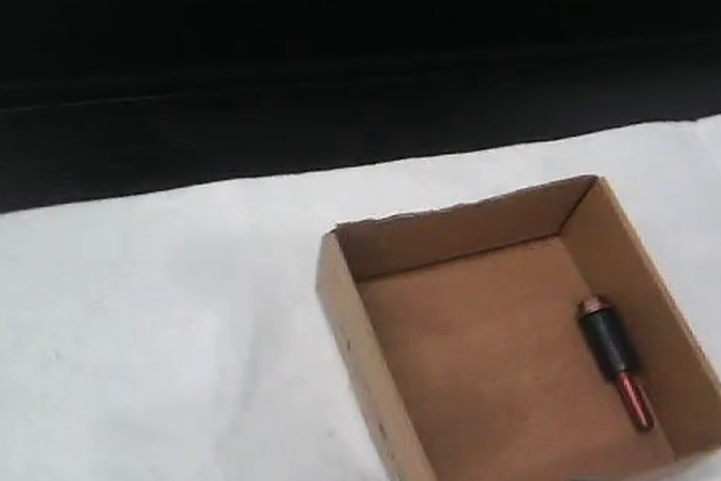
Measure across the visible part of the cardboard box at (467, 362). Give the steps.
Real span: about 15.5 cm
Edges: (361, 406), (663, 281)
Span in pixels = sqrt((663 - 361)^2 + (406 - 281)^2) = 327 px
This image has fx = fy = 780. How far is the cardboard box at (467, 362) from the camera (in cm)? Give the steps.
Depth = focal length * real span / span in pixels = 780 * 15.5 / 327 = 37.0 cm
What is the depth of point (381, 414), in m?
0.335
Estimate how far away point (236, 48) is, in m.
0.439
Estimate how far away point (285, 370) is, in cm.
36.2
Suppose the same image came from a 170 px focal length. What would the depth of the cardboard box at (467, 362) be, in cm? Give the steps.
Depth = focal length * real span / span in pixels = 170 * 15.5 / 327 = 8.1 cm
